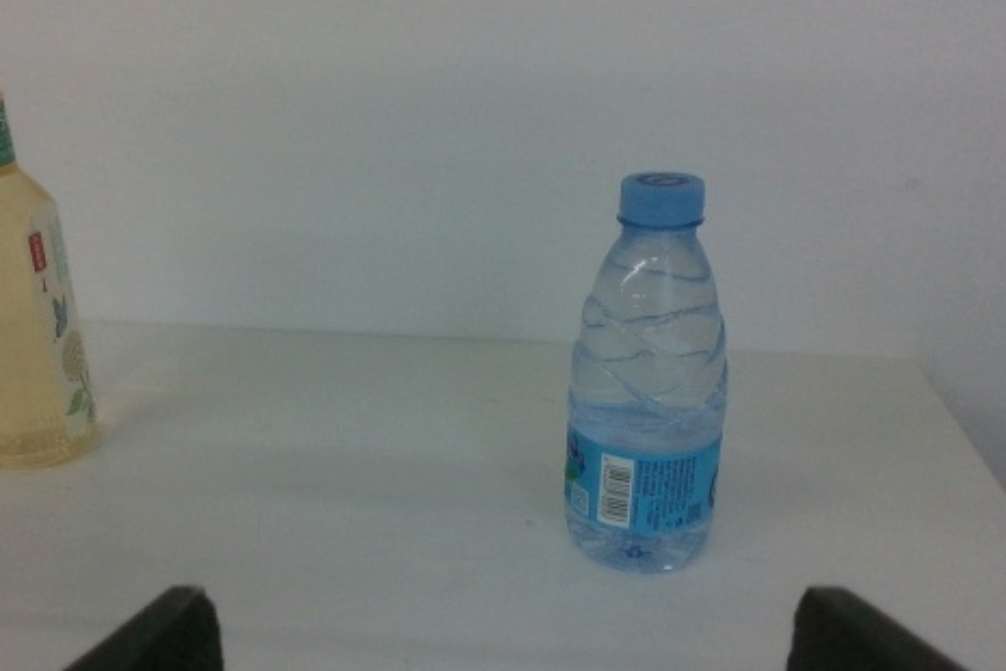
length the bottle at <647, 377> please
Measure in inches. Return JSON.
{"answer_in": 6.4}
